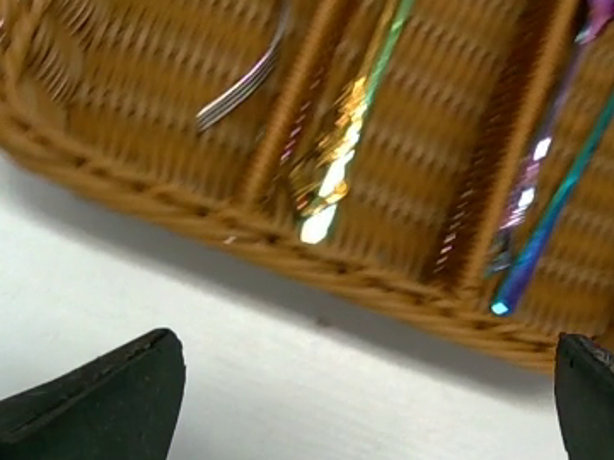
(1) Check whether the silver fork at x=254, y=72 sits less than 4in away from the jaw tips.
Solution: no
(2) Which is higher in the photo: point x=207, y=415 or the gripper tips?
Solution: the gripper tips
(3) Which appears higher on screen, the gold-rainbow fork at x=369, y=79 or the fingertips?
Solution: the gold-rainbow fork at x=369, y=79
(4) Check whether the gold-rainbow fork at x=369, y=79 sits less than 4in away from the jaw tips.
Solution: no
